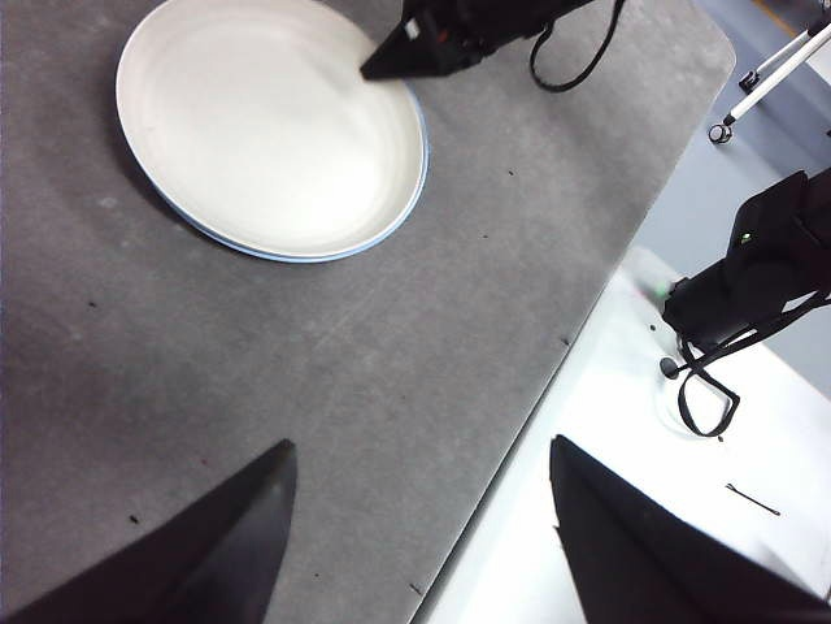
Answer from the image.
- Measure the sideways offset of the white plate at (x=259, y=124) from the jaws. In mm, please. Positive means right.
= -121
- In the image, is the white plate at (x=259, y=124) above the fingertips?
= Yes.
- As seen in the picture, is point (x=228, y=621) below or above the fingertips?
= Below.
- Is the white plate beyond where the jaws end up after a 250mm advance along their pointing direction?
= Yes.
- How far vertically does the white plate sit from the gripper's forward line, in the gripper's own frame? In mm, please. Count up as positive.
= 49
